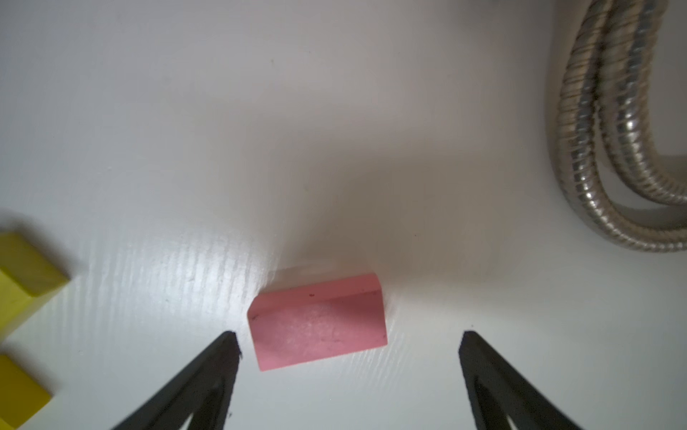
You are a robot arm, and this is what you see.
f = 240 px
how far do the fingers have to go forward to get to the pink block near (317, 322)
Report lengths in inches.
That'd be 0.5 inches.
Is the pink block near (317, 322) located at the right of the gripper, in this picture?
No.
